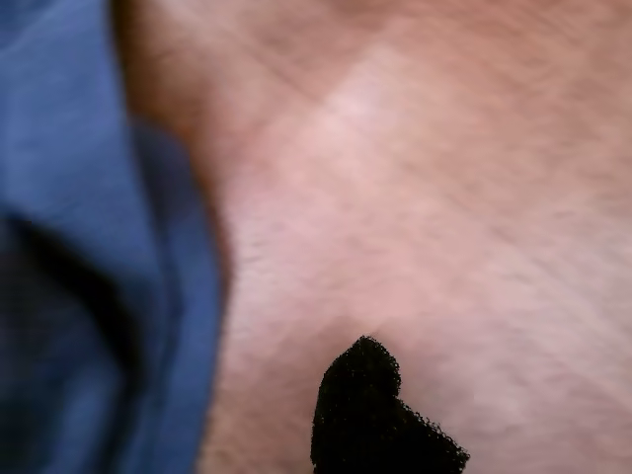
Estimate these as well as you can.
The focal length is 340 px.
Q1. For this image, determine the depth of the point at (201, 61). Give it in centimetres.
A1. 10.3 cm

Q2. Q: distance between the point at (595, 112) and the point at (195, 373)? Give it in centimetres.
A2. 12.9 cm

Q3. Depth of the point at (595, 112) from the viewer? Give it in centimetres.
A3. 9.2 cm

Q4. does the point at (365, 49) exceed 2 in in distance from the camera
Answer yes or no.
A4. yes

